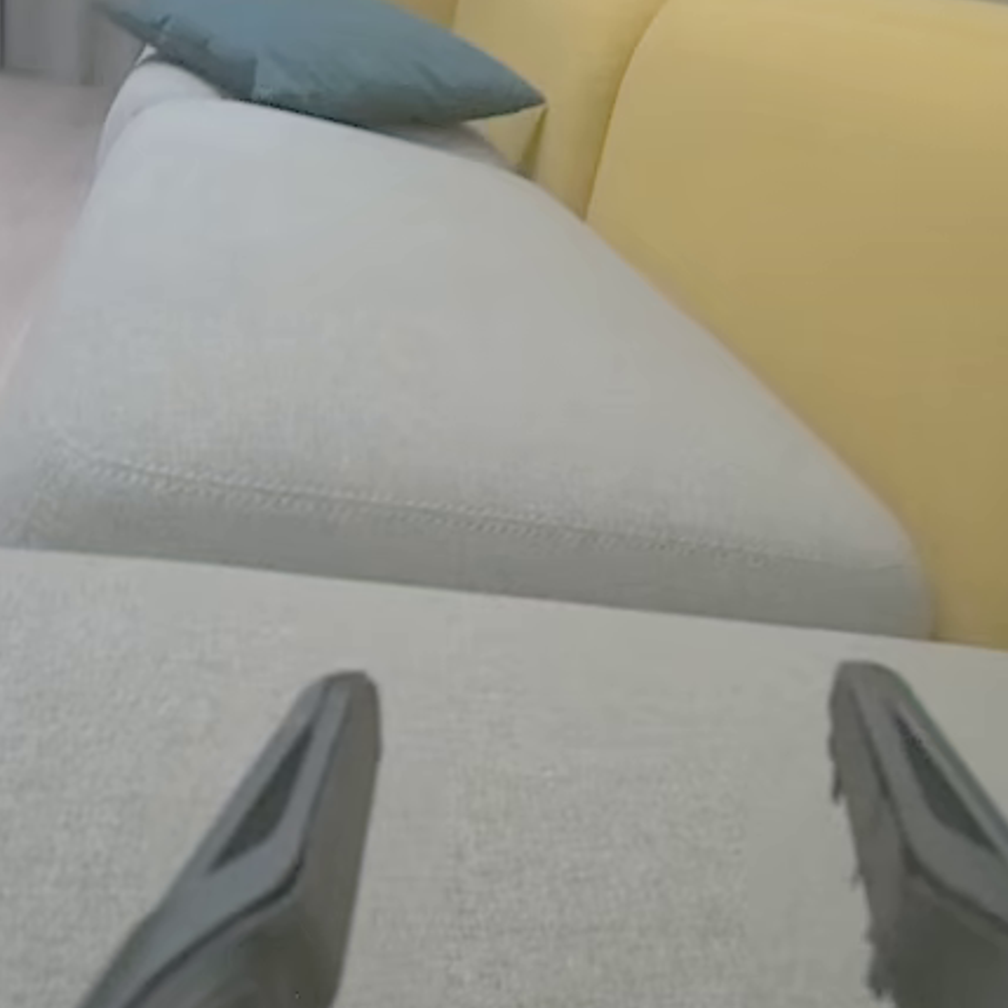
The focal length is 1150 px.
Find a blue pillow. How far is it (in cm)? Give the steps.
Pixel: (320, 52)
Edges: (103, 10), (540, 92)
Apparent span = √((540 − 103)² + (92 − 10)²) = 445 px
Real span ≈ 63.9 cm
Distance from the camera = focal length × real span ÷ apparent span = 1150 × 63.9 ÷ 445 = 165.1 cm
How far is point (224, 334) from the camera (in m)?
0.651
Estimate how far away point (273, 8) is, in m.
1.604
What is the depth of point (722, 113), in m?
1.225
